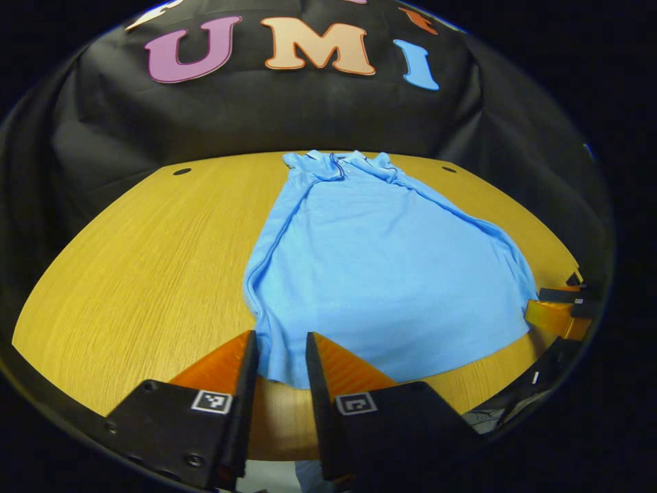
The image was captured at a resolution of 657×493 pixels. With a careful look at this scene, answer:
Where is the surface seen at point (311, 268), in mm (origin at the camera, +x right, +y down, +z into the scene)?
(-15, 23, 202)

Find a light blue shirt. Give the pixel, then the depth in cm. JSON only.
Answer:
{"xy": [381, 274], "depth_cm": 20.2}

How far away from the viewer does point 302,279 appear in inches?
7.51

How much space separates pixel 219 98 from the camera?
42.9 cm

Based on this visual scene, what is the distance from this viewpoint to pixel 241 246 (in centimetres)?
22.6

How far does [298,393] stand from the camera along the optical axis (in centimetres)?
11.1

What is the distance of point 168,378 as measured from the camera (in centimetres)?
9.7

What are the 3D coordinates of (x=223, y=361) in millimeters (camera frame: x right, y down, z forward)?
(-52, 70, 91)

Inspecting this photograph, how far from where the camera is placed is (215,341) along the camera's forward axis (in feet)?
0.437

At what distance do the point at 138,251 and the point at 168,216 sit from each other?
0.314 feet

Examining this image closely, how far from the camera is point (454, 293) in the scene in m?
0.185

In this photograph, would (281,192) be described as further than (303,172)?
No

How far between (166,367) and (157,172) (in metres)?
0.663

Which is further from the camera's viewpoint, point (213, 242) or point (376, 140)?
point (376, 140)

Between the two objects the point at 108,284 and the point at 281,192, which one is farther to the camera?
the point at 281,192

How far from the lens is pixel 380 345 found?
144mm

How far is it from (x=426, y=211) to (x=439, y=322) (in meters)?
0.207

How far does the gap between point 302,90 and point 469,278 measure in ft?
2.109

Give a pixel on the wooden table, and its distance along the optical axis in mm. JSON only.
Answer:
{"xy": [155, 260], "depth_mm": 193}
